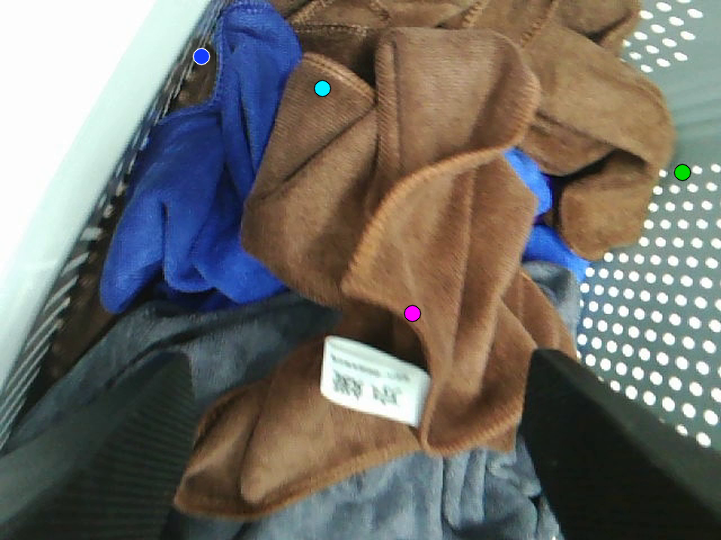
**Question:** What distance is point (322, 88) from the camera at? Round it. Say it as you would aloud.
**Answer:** twenty centimetres

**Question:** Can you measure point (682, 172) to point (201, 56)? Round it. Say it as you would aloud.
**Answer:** twenty-six centimetres

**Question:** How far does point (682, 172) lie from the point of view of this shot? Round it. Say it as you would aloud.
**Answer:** thirty-one centimetres

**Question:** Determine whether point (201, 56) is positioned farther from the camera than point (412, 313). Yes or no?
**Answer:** yes

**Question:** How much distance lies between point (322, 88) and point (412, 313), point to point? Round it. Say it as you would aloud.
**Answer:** ten centimetres

